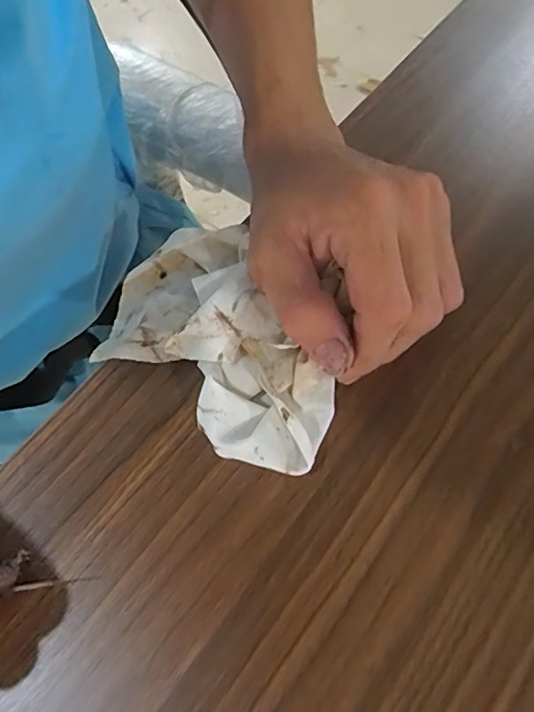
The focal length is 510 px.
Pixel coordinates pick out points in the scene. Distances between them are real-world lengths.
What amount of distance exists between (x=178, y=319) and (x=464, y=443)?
5.74 inches

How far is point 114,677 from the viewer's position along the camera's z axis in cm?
19.0

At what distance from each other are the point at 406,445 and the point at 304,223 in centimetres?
10.5

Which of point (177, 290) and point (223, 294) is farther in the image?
point (177, 290)

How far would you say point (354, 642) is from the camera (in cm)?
18.9

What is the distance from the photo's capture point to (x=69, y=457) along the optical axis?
22.9cm

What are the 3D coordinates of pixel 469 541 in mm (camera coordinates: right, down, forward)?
(81, 74, 202)

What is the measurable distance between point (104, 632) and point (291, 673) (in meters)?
0.07

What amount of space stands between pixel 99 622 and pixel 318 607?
8.6cm

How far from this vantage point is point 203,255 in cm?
25.7

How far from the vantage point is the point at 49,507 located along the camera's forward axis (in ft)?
0.72

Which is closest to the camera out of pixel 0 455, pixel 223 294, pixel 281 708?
pixel 281 708

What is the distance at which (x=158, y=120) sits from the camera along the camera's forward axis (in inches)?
15.29

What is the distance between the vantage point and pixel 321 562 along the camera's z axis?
0.20 m

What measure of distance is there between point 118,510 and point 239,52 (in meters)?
0.23

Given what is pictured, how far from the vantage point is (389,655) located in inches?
7.34

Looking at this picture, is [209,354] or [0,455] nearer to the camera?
[209,354]

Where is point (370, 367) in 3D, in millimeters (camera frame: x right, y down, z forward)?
(43, 5, 207)

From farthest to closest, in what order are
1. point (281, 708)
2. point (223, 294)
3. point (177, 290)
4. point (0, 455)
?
point (0, 455) > point (177, 290) > point (223, 294) > point (281, 708)

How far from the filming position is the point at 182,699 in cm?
18.6

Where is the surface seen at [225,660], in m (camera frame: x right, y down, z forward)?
(-0.016, 0.115, 0.191)

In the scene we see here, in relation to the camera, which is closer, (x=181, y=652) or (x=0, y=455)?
(x=181, y=652)

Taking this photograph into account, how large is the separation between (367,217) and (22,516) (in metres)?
0.19
